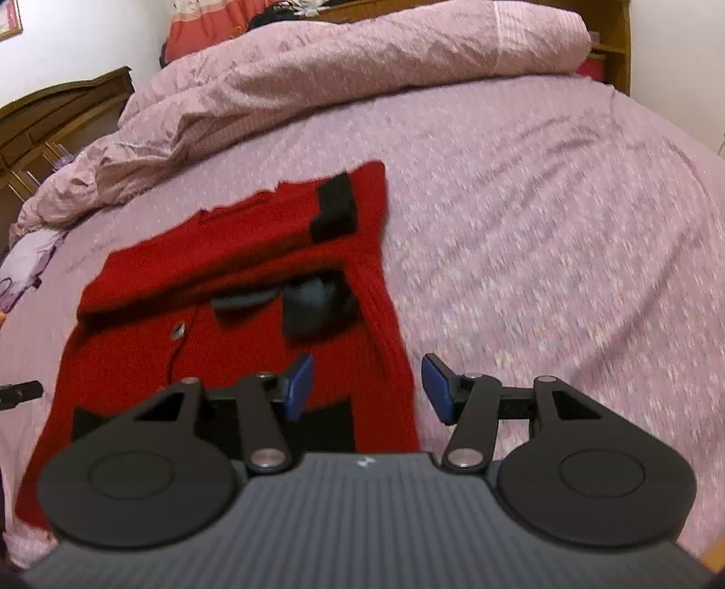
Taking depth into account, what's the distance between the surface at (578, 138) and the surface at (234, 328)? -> ~468 mm.
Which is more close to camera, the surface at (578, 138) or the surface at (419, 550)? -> The surface at (419, 550).
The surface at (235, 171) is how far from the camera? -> ~578 mm.
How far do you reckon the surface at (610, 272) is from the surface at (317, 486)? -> ~270 mm.
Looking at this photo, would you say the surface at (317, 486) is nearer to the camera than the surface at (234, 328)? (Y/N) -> Y.
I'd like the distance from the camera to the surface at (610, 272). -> ~220 mm.
